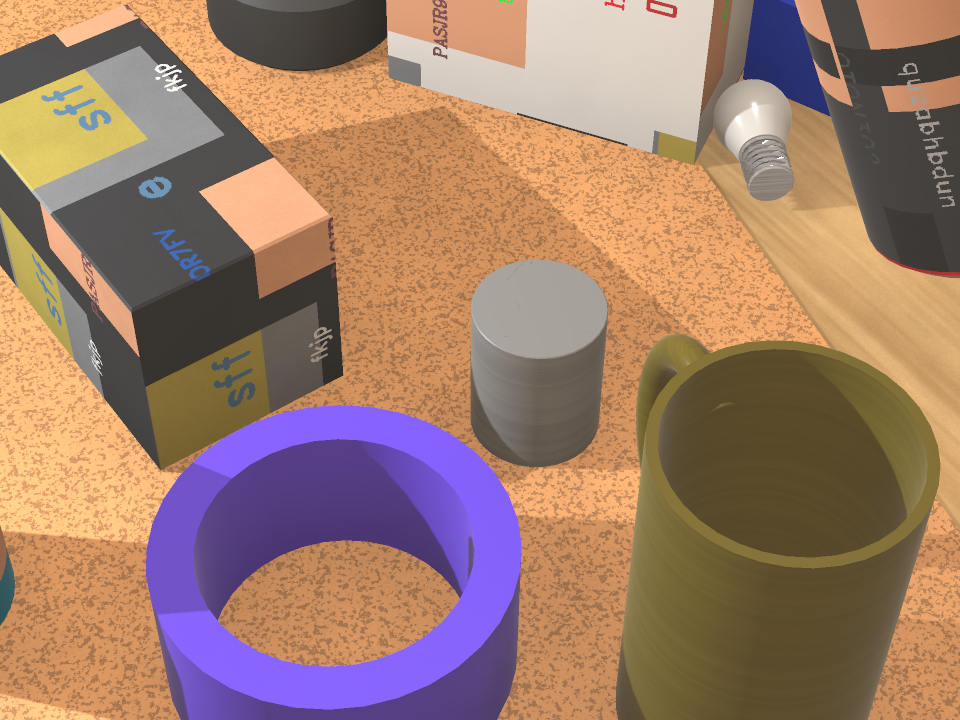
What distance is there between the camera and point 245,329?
0.574 m

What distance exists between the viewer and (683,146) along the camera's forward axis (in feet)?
2.244

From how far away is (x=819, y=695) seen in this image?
0.472 m

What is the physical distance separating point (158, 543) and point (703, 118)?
0.889ft

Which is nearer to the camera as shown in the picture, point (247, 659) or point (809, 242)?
point (247, 659)

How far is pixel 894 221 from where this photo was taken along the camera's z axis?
0.461m

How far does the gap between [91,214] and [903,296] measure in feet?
0.899

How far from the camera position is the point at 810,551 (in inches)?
20.77

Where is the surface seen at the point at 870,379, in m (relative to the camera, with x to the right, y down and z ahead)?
(0.097, 0.005, 0.469)

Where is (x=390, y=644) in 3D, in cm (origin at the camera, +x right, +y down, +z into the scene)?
(-2.6, 8.2, 55.0)

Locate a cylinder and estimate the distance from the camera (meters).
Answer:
(537, 362), 0.558 meters

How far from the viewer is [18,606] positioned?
0.558 meters

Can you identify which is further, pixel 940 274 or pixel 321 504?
pixel 321 504

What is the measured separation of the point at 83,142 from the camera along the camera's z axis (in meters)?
0.586

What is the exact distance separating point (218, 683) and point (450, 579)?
0.097 meters

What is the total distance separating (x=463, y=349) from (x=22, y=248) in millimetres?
147

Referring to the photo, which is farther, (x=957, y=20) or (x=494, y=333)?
(x=494, y=333)

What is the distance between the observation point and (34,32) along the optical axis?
738 millimetres
